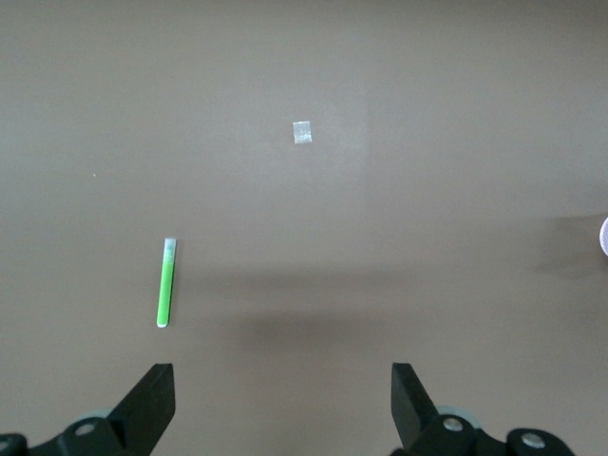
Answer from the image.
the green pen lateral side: left
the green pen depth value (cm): 53.4
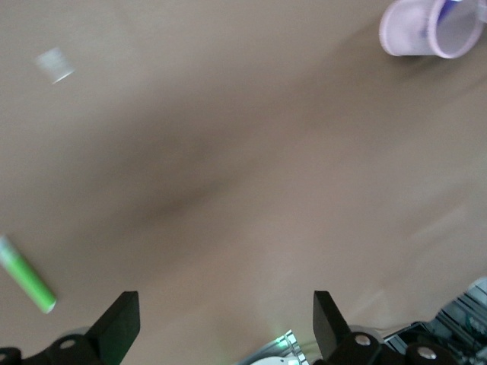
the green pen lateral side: left
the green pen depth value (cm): 41.1
